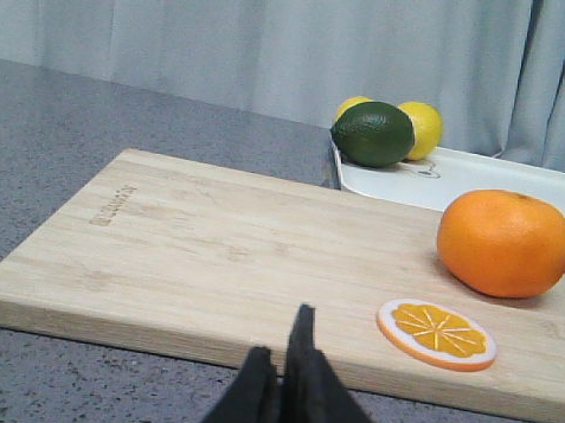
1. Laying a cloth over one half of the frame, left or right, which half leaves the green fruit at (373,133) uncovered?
left
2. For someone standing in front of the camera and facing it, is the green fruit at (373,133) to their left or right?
left
